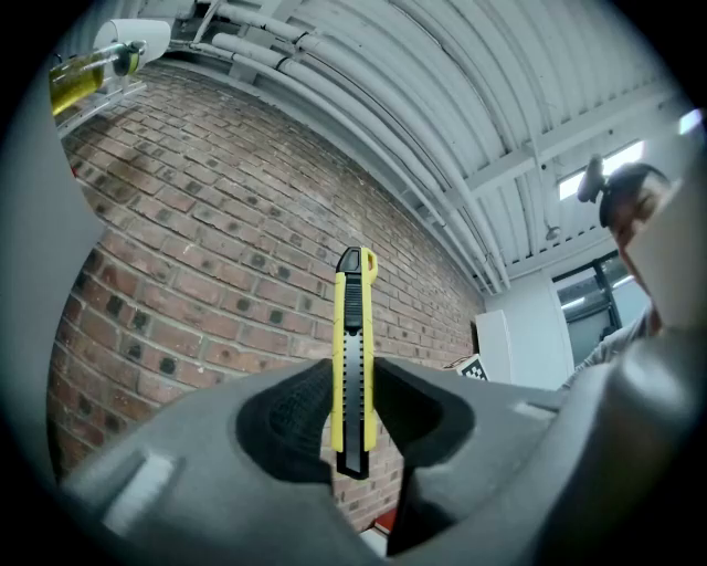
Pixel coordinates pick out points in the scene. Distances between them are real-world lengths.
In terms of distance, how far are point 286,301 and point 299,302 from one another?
0.038 m

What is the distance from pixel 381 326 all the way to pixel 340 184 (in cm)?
68.3

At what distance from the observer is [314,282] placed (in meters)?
0.492

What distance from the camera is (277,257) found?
1.442 ft

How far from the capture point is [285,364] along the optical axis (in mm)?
367

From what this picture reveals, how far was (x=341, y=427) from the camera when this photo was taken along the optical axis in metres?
0.100

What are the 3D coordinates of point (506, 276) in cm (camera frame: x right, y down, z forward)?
(200.4, -7.1, 173.1)

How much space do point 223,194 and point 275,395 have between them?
21.74 inches

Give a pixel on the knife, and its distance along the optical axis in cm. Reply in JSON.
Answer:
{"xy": [354, 348], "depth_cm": 11.7}

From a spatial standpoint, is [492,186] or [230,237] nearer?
[230,237]

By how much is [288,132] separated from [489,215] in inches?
79.31

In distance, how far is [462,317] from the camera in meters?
1.287

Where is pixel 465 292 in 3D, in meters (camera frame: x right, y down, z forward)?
(1.213, 0.109, 1.604)

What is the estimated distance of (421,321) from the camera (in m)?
0.816

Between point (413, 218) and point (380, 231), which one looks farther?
point (413, 218)

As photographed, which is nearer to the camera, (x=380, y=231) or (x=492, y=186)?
(x=380, y=231)

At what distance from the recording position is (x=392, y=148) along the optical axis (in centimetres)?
80.1

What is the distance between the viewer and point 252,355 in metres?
0.327
